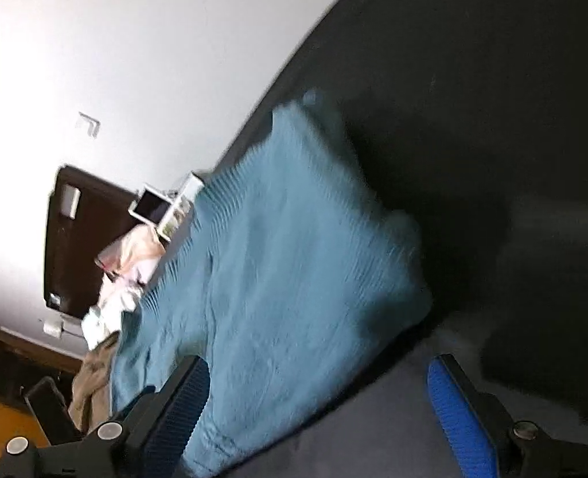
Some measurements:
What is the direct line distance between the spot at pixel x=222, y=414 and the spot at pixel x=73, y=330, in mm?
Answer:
3051
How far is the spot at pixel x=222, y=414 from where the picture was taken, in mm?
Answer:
205
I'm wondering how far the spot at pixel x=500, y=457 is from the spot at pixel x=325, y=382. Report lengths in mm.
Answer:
108
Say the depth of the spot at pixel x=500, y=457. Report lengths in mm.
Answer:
57
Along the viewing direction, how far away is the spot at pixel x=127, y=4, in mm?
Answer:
726
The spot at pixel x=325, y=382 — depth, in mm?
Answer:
158
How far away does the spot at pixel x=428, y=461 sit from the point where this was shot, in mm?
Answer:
109
